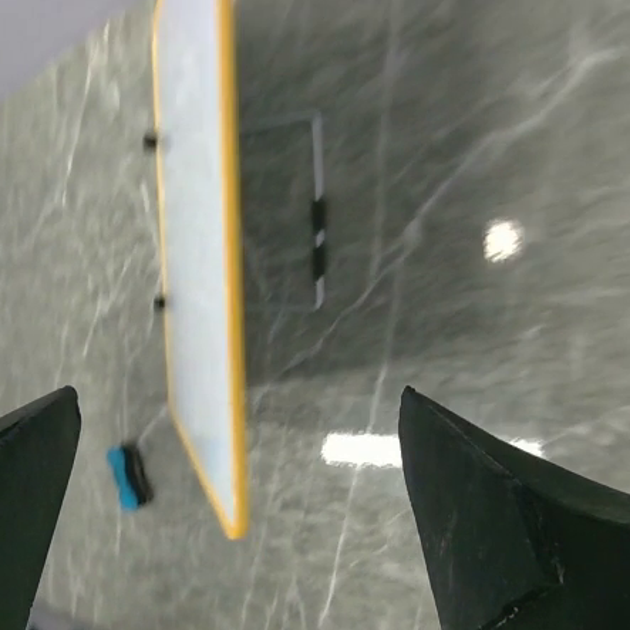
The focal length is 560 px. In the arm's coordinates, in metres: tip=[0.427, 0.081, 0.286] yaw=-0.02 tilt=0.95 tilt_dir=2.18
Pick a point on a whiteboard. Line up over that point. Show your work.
Whiteboard: at (192, 27)
Where the gripper would land: (523, 312)
Offset right in the picture ≈ -0.133 m
Offset up in the picture ≈ 0.157 m
Picture right, in the arm's axes = (cos(yaw), sin(yaw)) = (cos(-0.02), sin(-0.02)) = (1.000, -0.020)
Picture up, in the arm's axes = (-sin(yaw), cos(yaw)) = (0.020, 1.000)
Move = offset right × picture right + offset up × picture up = -0.133 × (1.000, -0.020) + 0.157 × (0.020, 1.000) = (-0.130, 0.160) m
Goal = tip + move = (0.427, 0.081) + (-0.130, 0.160) = (0.297, 0.241) m
Length of the move = √((-0.130)² + 0.160²) = 0.206 m
Lined up before the move (within 0.02 m)? 0.206 ≥ 0.02, so no
